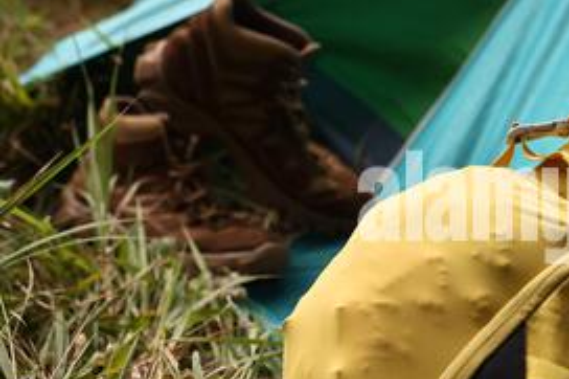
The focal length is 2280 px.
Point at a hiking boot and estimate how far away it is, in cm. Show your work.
Position in the image: (252, 107)
Edges: (187, 24), (348, 231)
Apparent size = √((348 − 187)² + (231 − 24)²) = 262 px
Actual size ≈ 22.5 cm
Distance from the camera = focal length × actual size ÷ apparent size = 2280 × 22.5 ÷ 262 = 195.8 cm
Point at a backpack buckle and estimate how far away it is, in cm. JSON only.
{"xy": [536, 130], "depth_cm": 150.5}
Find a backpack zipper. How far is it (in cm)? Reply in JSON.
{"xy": [519, 315], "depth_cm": 135.9}
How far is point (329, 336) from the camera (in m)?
1.37
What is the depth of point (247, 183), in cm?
200.2
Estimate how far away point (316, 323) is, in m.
1.39
